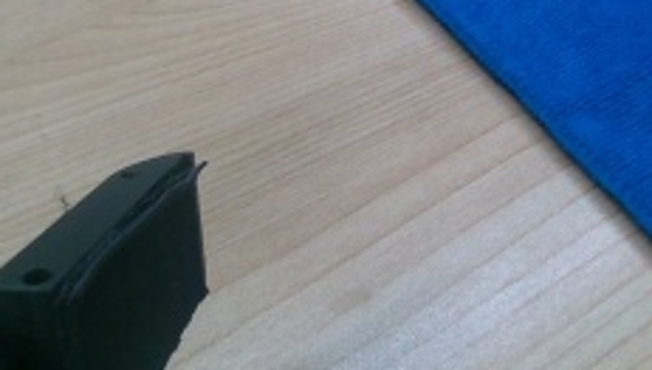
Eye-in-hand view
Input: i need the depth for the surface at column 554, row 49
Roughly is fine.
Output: It's 18cm away.
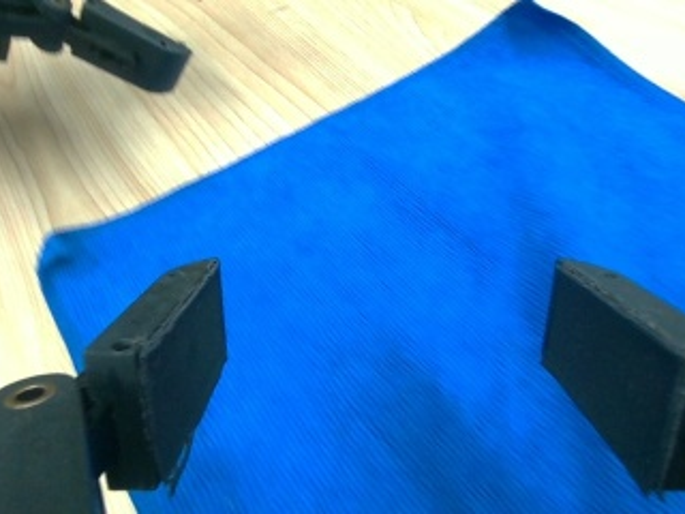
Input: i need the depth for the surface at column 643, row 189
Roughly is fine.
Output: It's 20cm away.
